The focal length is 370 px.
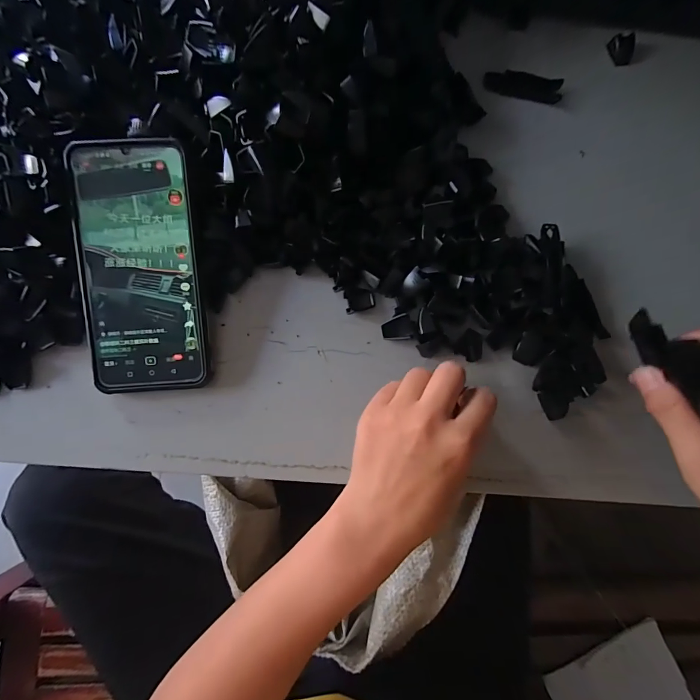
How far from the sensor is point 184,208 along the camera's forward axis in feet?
0.830

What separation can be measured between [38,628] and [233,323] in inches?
20.66

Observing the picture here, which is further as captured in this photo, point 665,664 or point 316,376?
point 665,664

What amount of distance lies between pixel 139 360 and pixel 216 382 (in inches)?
2.12

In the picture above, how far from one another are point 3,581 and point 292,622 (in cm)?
56.9

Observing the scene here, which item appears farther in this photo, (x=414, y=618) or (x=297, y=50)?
(x=414, y=618)

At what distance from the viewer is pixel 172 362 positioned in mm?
261

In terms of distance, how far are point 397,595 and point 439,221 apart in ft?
1.078

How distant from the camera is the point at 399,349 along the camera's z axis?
0.281m

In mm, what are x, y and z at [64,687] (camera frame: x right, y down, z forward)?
(-369, 436, 477)

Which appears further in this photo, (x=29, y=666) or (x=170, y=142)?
(x=29, y=666)

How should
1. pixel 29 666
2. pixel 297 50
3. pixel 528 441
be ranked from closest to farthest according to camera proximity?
pixel 297 50
pixel 528 441
pixel 29 666

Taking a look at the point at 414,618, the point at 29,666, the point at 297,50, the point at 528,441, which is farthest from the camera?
the point at 29,666

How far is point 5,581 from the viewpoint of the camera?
0.517 meters

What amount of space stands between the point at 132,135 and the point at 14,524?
0.393 meters

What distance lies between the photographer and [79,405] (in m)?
0.267

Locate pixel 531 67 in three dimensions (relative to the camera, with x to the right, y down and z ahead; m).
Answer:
(0.167, -0.259, 0.338)

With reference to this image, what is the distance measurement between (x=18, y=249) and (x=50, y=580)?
331 millimetres

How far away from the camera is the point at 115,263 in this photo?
0.251 m

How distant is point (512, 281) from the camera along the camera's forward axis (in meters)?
0.286

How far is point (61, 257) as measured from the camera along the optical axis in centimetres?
26.0

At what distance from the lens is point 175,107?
0.253 m

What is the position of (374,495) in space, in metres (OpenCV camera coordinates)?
(0.014, 0.086, 0.219)
